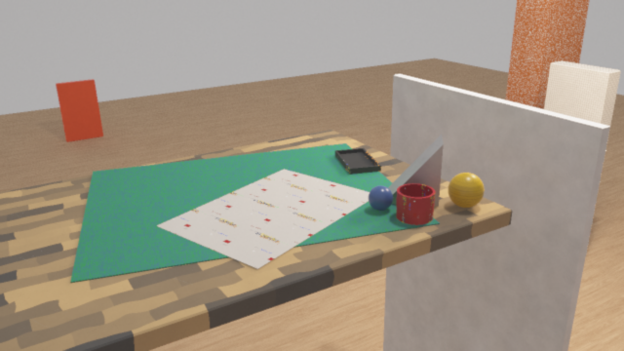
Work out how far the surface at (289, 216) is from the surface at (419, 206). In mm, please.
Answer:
200 mm
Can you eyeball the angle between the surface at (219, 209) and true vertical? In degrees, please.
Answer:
90°
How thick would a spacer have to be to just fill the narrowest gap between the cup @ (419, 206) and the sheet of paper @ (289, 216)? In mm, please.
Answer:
62 mm
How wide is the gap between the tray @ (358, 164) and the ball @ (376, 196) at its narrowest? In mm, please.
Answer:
140 mm
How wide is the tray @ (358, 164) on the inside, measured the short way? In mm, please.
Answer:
54 mm
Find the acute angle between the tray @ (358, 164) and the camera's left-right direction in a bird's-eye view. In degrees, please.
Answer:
77°
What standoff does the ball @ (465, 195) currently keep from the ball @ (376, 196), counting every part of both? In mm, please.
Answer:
90 mm
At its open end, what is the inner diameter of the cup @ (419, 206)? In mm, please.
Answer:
51 mm
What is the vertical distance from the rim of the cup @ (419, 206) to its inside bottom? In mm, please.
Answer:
38 mm
